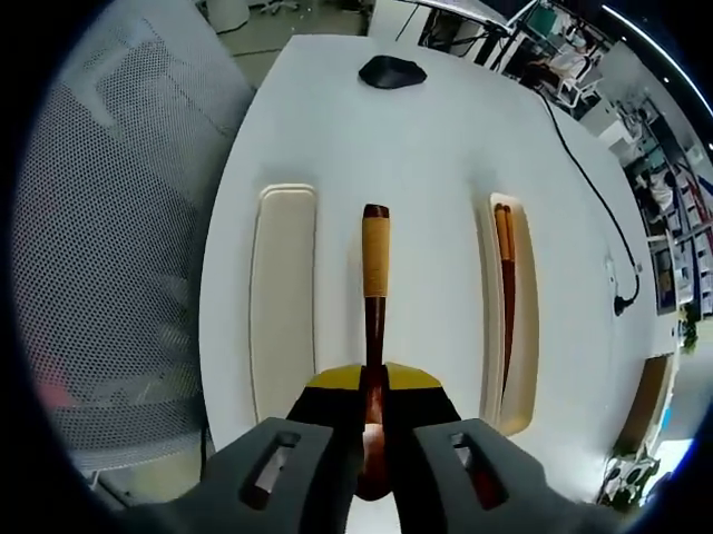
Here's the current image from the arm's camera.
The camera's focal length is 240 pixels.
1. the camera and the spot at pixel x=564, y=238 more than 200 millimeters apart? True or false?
True.
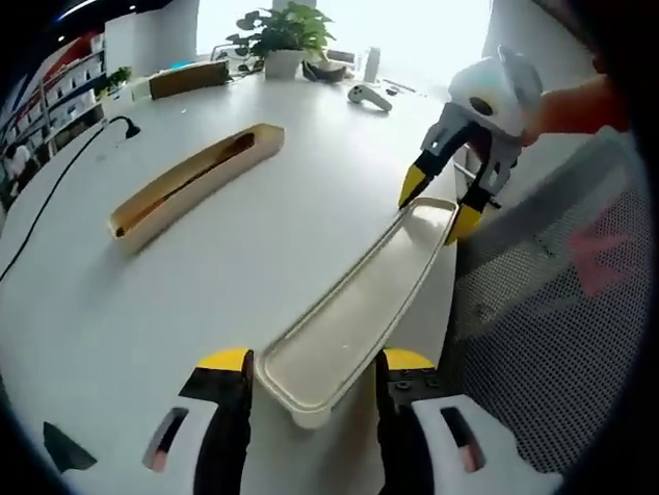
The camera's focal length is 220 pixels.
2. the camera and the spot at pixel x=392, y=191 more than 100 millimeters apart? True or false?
True.
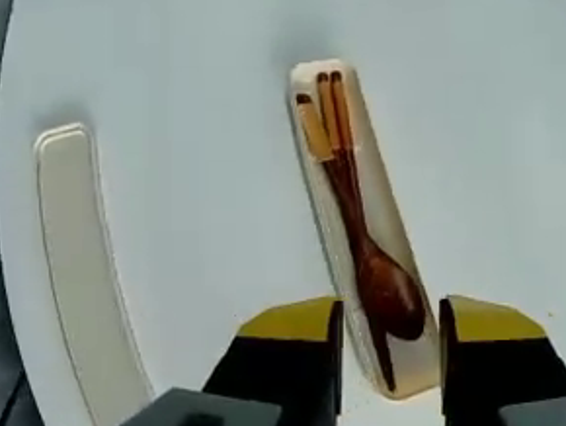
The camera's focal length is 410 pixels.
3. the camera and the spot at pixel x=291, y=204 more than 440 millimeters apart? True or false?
False.
